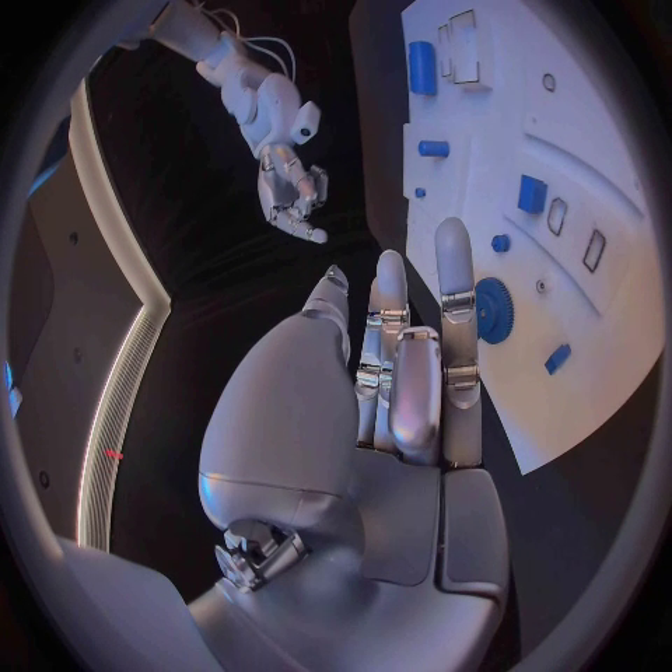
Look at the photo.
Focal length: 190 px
Where along the depth axis is point x=202, y=317, counting from the camera?
a) 102.4cm
b) 163.6cm
c) 64.1cm
Answer: a) 102.4cm
Where along the depth axis is point x=347, y=255, counting from the camera?
a) 167.1cm
b) 102.7cm
Answer: b) 102.7cm
Where along the depth axis is point x=189, y=499, counting from the camera?
a) 47.9cm
b) 72.0cm
Answer: a) 47.9cm
Where along the depth axis is point x=170, y=402, counting from the camera?
a) 39.9cm
b) 129.2cm
c) 71.8cm
Answer: c) 71.8cm
Where along the depth axis is point x=483, y=216, counting from the camera?
a) 22.3cm
b) 15.5cm
Answer: b) 15.5cm
